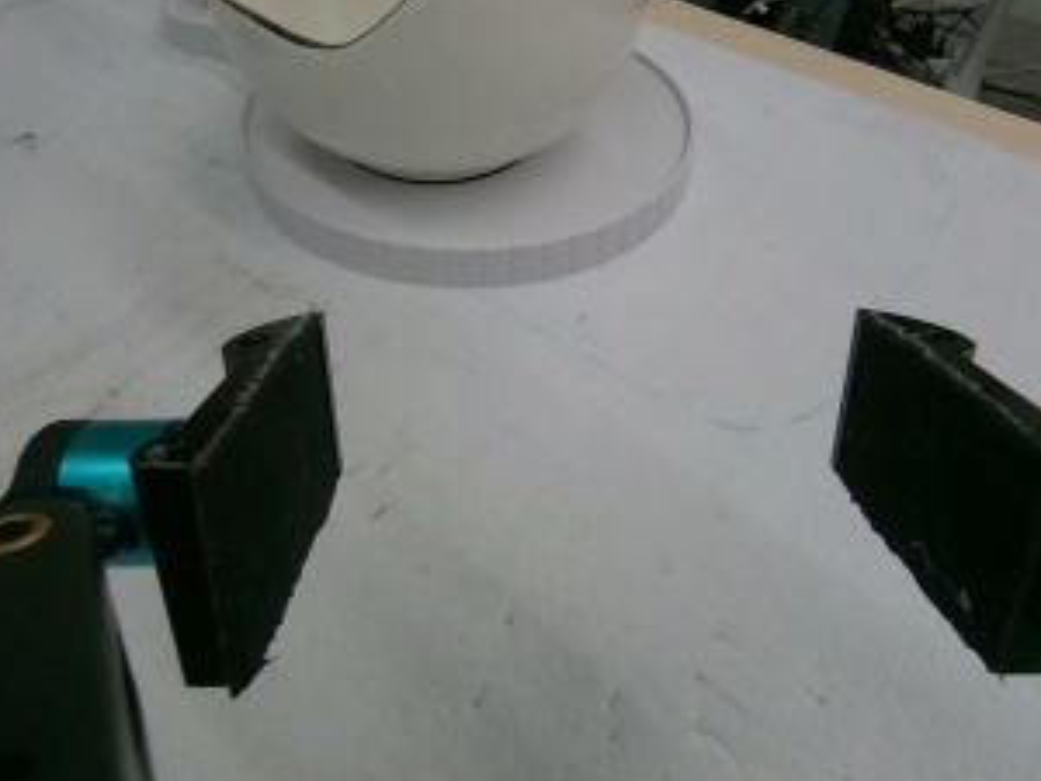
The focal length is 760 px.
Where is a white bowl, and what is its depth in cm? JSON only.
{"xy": [432, 81], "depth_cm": 19.8}
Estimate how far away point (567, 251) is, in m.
0.241
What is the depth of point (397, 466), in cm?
19.6
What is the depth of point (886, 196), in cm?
28.2
